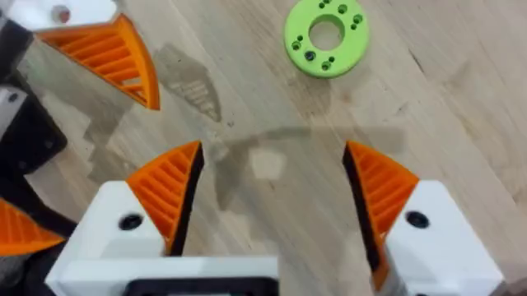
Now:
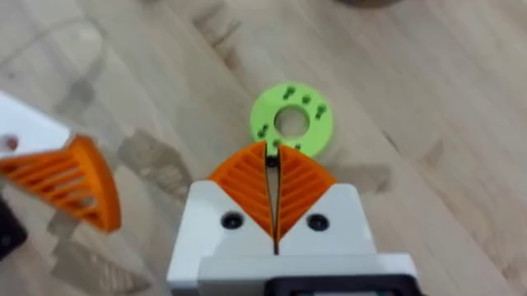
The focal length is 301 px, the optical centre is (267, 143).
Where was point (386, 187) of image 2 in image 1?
[406, 110]
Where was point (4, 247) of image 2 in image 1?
[47, 149]
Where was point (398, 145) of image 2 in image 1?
[424, 67]
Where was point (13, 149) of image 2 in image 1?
[65, 21]
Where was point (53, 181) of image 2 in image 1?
[100, 56]
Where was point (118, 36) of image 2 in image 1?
out of view
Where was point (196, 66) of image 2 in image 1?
out of view
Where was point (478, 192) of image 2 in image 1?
[501, 117]
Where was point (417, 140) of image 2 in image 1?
[444, 62]
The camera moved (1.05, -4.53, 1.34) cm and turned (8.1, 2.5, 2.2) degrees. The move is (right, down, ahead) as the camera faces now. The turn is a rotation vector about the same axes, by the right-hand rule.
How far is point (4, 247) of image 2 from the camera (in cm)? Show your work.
In image 1: (47, 149)
Lens distortion: small
Without the rotation = (47, 149) rotated by (-8.1, -2.5, -2.2) degrees = (24, 202)
Shift in y = 202 - 247 = -45 px
Pixels from centre = 202 - 143 = 59 px
Depth = (focal length · move down - pixels from centre · move ahead) / shift = (301 · (-4.53) - 59 · 1.34) / (-45) = (-1363.53 - 79.06) / (-45) = -1442.59 / (-45) = 32.1 cm
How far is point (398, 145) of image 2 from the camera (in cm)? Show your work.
In image 1: (424, 67)
Lens distortion: small
Without the rotation = (424, 67) rotated by (-8.1, -2.5, -2.2) degrees = (402, 107)
Shift in y = 107 - 145 = -38 px
Pixels from centre = 107 - 143 = -36 px
Depth = (focal length · move down - pixels from centre · move ahead) / shift = (301 · (-4.53) - (-36) · 1.34) / (-38) = (-1363.53 - (-48.24)) / (-38) = -1315.29 / (-38) = 34.6 cm
